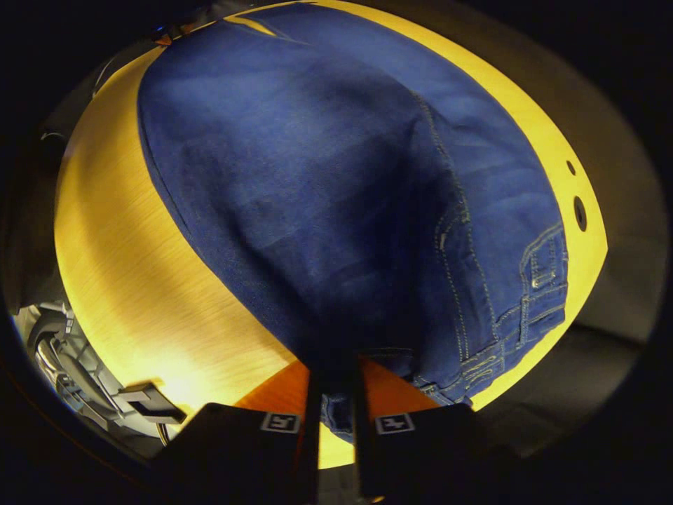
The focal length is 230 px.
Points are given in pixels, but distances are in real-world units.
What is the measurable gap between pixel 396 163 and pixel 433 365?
13.9 cm

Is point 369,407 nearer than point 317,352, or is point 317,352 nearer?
point 369,407

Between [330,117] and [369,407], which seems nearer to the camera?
[369,407]

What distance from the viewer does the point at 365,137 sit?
11.0cm

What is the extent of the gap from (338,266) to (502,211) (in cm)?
12.0

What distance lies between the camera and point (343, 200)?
0.368 ft

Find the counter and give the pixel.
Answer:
(134, 280)

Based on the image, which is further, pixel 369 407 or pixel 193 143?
pixel 193 143

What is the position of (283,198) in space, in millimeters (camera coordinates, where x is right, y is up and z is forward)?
(-27, 32, 110)

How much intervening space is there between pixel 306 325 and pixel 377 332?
39 millimetres

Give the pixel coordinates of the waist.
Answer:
(451, 386)

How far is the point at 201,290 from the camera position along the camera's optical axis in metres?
0.12

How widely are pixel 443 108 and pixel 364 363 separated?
7.70 inches

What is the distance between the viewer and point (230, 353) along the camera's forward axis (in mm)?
120

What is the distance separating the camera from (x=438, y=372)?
0.11 m

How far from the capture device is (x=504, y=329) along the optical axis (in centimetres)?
12.5

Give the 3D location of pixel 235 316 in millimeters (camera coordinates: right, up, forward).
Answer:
(-60, -43, 120)

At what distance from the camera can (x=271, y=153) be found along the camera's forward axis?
106 millimetres

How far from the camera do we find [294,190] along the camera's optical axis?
0.11 m
